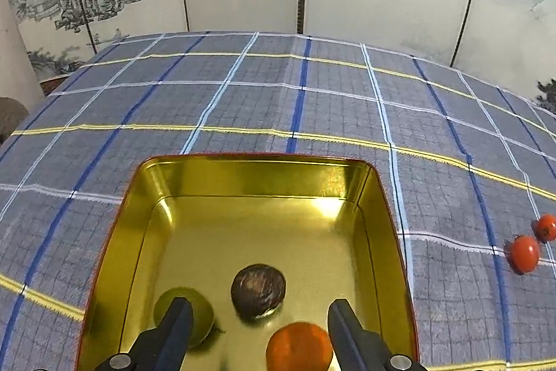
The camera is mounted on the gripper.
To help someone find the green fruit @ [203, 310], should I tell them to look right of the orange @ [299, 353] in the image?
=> no
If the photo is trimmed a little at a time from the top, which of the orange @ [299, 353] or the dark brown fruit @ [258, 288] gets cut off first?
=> the dark brown fruit
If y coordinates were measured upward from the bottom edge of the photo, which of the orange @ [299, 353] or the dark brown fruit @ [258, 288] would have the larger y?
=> the dark brown fruit
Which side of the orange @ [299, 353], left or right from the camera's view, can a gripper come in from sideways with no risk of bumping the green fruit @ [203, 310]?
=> right
